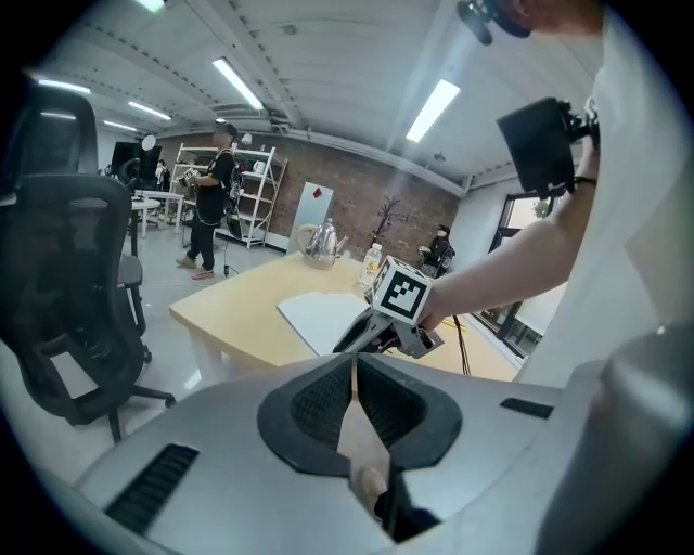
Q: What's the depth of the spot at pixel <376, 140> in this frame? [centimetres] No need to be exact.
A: It's about 257 centimetres away.
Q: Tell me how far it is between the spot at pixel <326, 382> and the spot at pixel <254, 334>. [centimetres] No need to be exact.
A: Looks like 25 centimetres.
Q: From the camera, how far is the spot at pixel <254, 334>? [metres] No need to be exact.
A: Somewhere near 0.27 metres.
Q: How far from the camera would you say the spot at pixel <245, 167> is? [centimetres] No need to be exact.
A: About 273 centimetres.
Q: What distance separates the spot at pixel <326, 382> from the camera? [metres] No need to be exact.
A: Roughly 0.08 metres.
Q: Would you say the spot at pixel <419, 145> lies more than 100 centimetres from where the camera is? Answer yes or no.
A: Yes.
